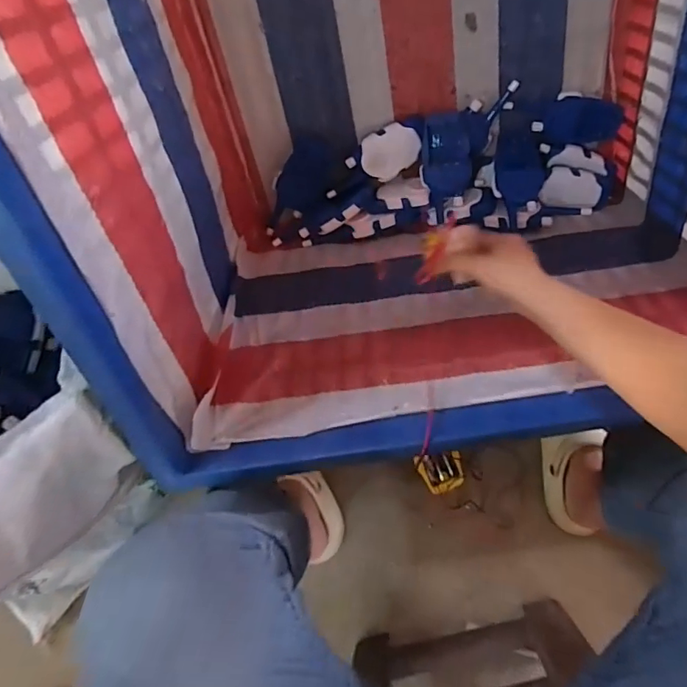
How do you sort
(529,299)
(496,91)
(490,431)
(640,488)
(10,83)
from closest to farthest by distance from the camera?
(10,83) → (529,299) → (490,431) → (640,488) → (496,91)

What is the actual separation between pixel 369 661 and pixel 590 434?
1.354 feet

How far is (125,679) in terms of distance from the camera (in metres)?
0.320

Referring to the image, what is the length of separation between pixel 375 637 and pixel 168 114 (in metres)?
0.699

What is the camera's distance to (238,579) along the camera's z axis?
1.119 ft

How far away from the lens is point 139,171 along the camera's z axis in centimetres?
43.6

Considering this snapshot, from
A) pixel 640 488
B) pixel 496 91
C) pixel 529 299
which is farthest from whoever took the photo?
pixel 496 91

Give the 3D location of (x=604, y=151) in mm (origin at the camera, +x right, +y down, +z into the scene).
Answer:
(389, -287, 658)

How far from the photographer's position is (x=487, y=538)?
2.410 feet

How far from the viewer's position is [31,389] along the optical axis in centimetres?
56.8

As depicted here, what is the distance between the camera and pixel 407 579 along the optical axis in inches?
29.29

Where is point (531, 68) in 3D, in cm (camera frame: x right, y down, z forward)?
(25.3, -37.2, 59.2)

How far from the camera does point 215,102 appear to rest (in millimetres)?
648

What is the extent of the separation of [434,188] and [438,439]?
1.186 feet

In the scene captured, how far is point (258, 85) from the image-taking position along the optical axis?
2.065ft

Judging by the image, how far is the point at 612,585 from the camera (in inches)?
26.10

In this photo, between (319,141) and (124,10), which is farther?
(319,141)

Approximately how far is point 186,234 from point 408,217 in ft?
1.008

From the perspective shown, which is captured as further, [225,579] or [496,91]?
[496,91]

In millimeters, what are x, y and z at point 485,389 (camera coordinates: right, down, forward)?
(141, 42, 480)

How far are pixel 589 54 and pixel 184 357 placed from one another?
0.633 metres

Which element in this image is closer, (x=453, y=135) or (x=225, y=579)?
(x=225, y=579)

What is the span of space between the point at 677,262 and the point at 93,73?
646 millimetres
